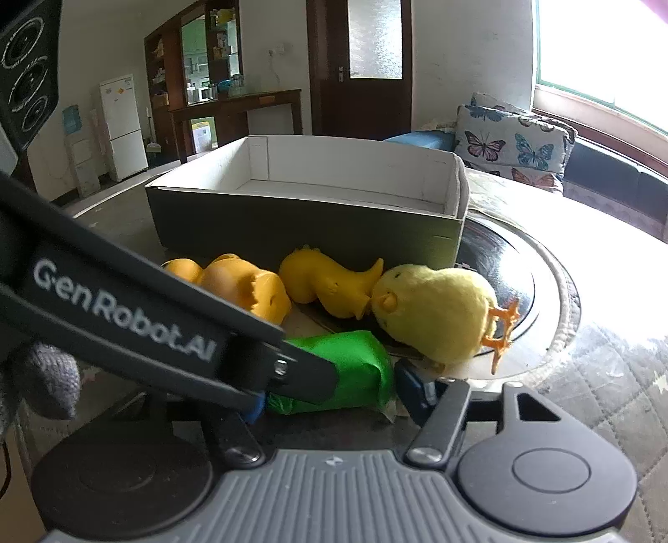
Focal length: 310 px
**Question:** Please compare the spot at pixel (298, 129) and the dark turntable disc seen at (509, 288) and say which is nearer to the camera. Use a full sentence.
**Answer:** Comparing how far the spot at pixel (298, 129) and the dark turntable disc seen at (509, 288) are from the camera, the nearer is the dark turntable disc seen at (509, 288).

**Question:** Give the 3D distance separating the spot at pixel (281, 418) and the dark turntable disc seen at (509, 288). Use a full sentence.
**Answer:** The estimated distance from the dark turntable disc seen at (509, 288) to the spot at pixel (281, 418) is 207 mm.

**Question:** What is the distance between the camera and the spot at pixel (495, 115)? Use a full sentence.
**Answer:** The spot at pixel (495, 115) sits 1217 mm from the camera.

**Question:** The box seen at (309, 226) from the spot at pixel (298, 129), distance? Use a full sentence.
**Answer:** The vector from the box seen at (309, 226) to the spot at pixel (298, 129) has a length of 2524 mm.

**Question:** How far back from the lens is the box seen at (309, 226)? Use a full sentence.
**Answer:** Seen from the camera, the box seen at (309, 226) lies at a depth of 211 mm.

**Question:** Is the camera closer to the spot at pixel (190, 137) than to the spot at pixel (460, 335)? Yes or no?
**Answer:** no

